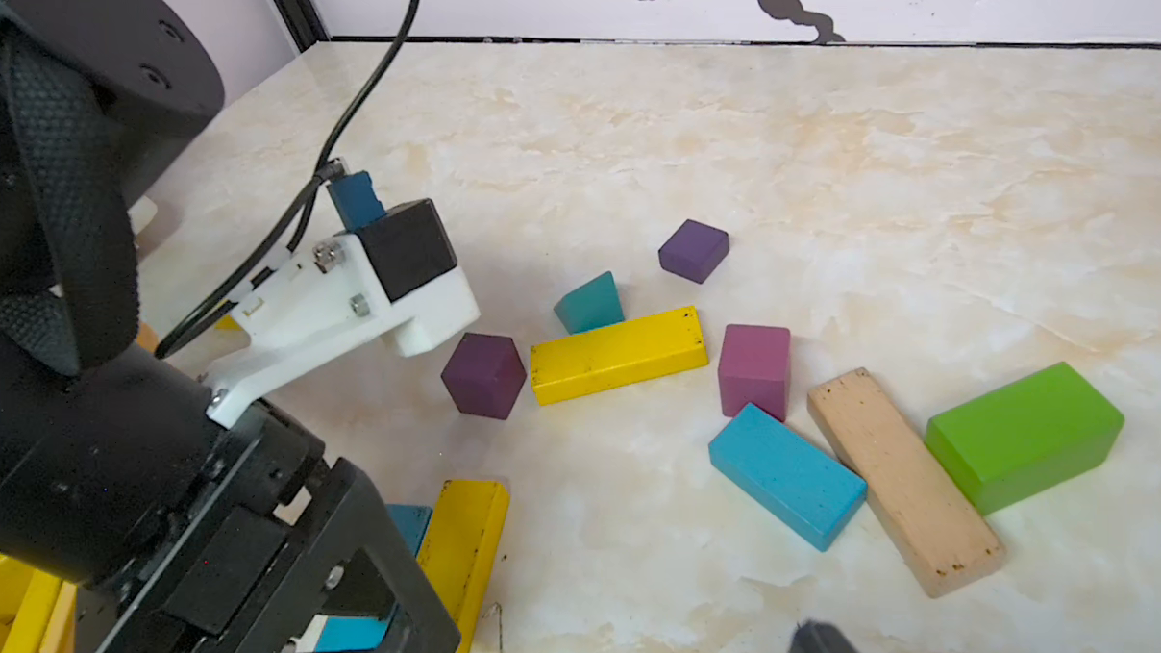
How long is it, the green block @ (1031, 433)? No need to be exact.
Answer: Best guess, 7 centimeters.
